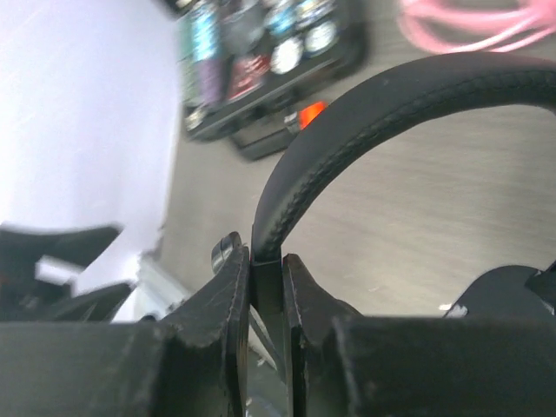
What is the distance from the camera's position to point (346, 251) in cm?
45.0

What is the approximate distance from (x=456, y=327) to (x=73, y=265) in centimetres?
47.7

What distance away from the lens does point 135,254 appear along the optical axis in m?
0.863

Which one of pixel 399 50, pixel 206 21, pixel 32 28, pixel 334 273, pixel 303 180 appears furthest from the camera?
pixel 32 28

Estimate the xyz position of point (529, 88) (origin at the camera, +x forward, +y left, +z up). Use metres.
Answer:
(0.101, -0.068, 0.032)

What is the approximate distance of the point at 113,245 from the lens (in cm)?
82.2

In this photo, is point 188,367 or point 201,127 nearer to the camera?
point 188,367

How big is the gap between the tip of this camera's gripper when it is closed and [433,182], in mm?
278

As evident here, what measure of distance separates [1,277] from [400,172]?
417mm

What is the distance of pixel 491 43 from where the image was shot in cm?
32.8

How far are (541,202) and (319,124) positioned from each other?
0.277 m

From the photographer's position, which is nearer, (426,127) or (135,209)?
(426,127)

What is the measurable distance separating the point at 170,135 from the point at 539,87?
2.644 feet

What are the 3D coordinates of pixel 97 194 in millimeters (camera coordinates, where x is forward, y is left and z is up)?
(763, 368, 29)

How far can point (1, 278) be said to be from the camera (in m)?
0.361

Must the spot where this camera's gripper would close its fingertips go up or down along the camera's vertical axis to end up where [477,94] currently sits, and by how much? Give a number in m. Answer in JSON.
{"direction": "up", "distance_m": 0.050}

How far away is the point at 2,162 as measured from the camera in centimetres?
63.9

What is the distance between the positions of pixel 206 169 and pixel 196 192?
2.02 inches

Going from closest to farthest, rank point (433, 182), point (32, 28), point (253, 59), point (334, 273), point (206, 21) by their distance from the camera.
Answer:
point (433, 182) < point (334, 273) < point (253, 59) < point (206, 21) < point (32, 28)

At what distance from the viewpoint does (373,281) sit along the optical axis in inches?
16.64

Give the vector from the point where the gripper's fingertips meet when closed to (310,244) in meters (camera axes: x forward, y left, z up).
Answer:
(0.342, -0.047, -0.027)

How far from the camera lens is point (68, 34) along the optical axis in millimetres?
651

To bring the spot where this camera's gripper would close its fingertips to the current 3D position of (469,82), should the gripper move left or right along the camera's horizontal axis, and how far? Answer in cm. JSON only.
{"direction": "right", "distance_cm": 5.4}

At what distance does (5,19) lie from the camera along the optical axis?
0.590 m

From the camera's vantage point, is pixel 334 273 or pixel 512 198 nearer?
pixel 512 198

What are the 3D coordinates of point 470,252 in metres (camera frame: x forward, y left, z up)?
(0.346, -0.178, -0.041)

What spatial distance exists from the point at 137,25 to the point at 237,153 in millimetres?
377
